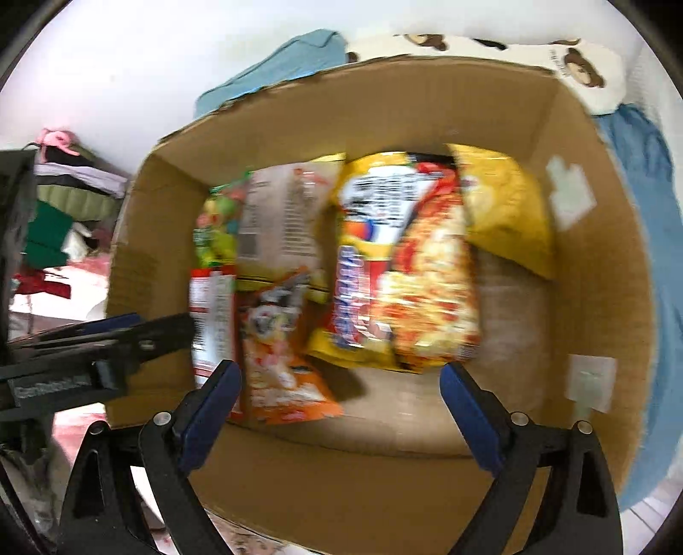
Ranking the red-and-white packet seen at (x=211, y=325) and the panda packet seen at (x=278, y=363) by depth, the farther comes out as the red-and-white packet.
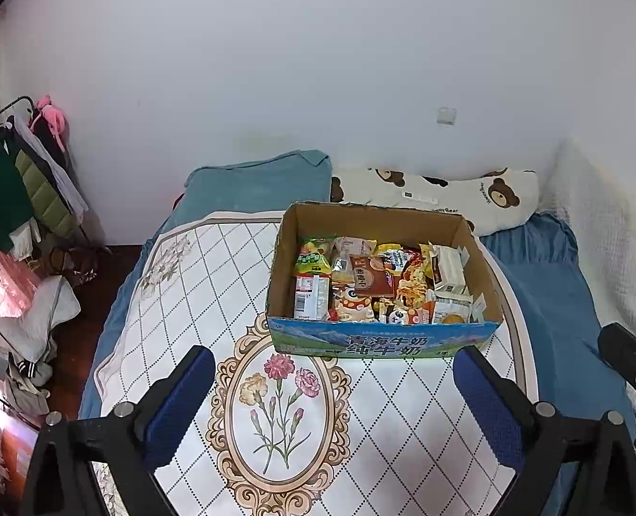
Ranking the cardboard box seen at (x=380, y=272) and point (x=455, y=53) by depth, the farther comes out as point (x=455, y=53).
